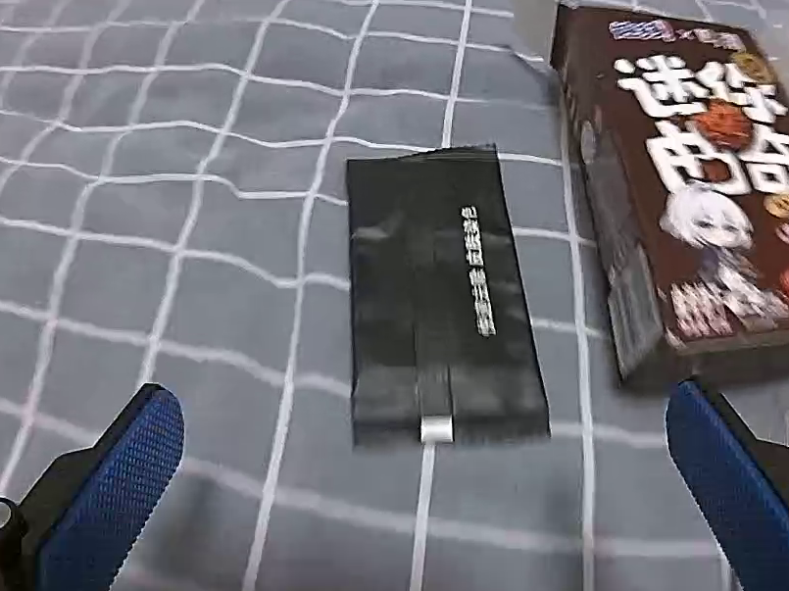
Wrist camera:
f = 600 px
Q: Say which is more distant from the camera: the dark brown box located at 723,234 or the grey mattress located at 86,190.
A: the grey mattress
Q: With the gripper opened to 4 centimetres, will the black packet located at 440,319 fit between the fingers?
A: no
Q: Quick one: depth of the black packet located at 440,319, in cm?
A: 19.2 centimetres
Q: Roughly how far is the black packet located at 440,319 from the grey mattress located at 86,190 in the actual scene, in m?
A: 0.152 metres
